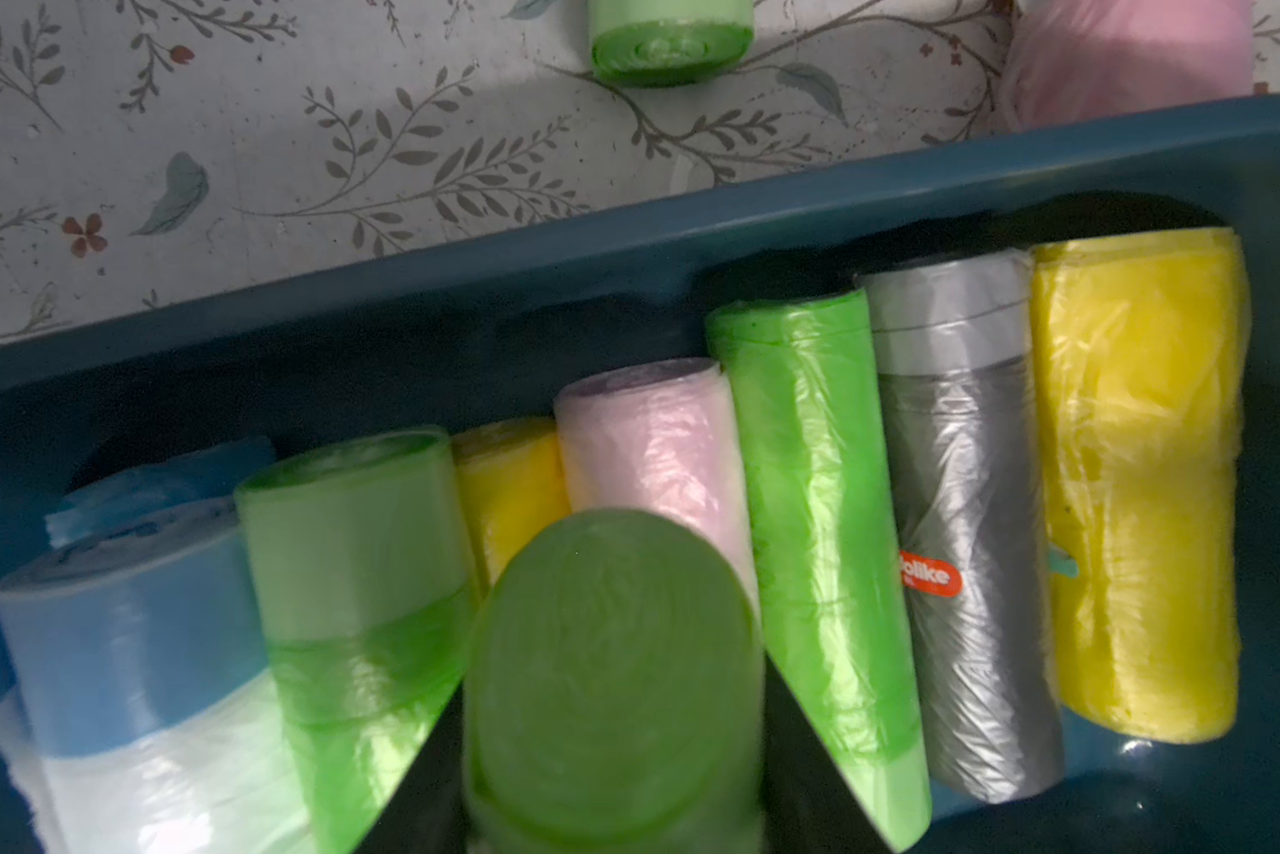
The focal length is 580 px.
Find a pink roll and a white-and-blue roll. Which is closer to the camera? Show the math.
Pink roll: pixel (648, 419), depth ≈ 13.7 cm
White-and-blue roll: pixel (125, 618), depth ≈ 10.1 cm
Comparison: 10.1 < 13.7
Closer to the camera: white-and-blue roll
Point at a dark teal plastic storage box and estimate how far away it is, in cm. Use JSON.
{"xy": [449, 337], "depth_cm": 17.6}
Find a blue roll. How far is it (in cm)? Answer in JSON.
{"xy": [142, 490], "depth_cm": 13.1}
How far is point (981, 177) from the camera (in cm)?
11.6
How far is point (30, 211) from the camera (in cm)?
16.7
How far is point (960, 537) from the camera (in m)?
0.16
